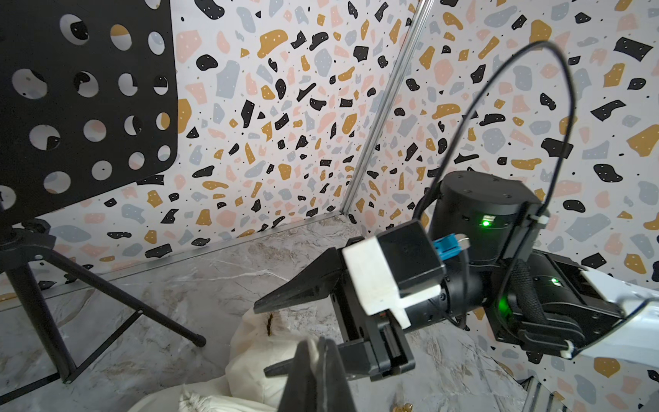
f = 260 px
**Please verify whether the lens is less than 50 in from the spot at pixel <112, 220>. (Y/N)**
Y

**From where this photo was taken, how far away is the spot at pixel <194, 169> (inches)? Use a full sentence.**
From where the picture was taken, the spot at pixel <194, 169> is about 22.0 in away.

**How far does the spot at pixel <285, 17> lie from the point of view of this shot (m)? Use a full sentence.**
The estimated depth of the spot at pixel <285, 17> from the camera is 0.515 m.

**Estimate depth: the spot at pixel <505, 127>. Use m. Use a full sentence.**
In camera coordinates, the spot at pixel <505, 127> has a depth of 0.658 m.

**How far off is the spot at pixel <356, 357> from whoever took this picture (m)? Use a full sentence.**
The camera sees the spot at pixel <356, 357> at a depth of 0.178 m.

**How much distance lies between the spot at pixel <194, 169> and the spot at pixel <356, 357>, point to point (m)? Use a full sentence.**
The actual distance between the spot at pixel <194, 169> and the spot at pixel <356, 357> is close to 0.528 m.

